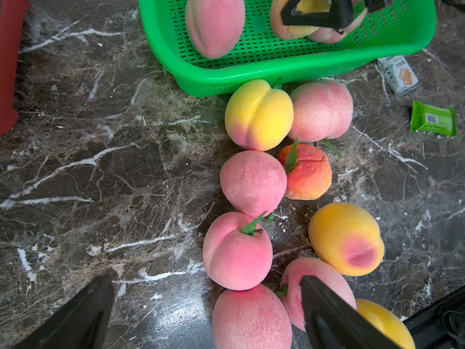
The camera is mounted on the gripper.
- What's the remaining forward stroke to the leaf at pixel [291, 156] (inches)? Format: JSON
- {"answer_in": 6.3}
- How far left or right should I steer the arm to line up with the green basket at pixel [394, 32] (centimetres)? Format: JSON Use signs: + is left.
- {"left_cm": -27.4}
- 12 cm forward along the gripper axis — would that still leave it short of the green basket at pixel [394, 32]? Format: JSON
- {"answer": true}
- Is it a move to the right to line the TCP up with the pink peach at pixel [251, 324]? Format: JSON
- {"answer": true}
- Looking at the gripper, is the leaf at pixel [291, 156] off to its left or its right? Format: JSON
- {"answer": "right"}
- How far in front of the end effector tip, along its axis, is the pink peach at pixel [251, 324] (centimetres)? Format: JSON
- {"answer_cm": 4.5}
